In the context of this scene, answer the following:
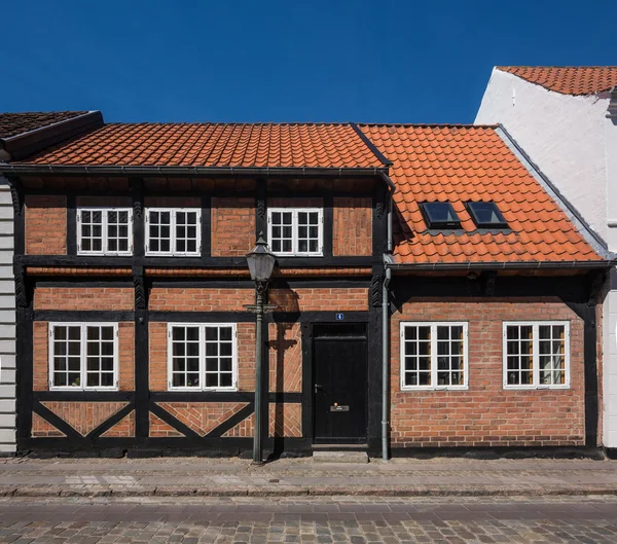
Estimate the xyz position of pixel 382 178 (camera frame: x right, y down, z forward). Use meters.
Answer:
(1.35, -1.72, 8.12)

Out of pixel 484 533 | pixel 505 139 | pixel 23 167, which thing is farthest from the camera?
pixel 505 139

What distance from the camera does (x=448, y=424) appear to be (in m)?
8.27

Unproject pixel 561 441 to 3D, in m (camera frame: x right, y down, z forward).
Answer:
(4.75, 3.18, 8.30)

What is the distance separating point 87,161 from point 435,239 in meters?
6.71

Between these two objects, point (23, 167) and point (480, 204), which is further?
point (480, 204)

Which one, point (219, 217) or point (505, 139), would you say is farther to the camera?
point (505, 139)

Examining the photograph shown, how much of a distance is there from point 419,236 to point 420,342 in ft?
6.78

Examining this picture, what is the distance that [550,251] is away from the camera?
8312 millimetres

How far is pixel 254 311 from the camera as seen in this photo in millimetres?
8031

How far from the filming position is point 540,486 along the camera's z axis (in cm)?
693

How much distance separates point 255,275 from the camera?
25.4ft

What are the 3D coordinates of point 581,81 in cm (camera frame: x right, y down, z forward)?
(637, -444, 1034)

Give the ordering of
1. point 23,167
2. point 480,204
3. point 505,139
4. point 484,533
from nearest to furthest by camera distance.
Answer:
point 484,533, point 23,167, point 480,204, point 505,139

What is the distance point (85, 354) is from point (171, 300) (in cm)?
185

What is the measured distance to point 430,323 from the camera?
8367 mm

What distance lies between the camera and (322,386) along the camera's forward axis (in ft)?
27.5

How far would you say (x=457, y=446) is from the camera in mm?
8242

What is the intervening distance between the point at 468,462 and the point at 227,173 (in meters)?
6.83

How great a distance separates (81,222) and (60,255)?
0.72m

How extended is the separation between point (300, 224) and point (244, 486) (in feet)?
15.0

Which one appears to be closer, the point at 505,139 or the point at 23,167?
the point at 23,167

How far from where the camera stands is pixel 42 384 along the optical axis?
26.9 ft
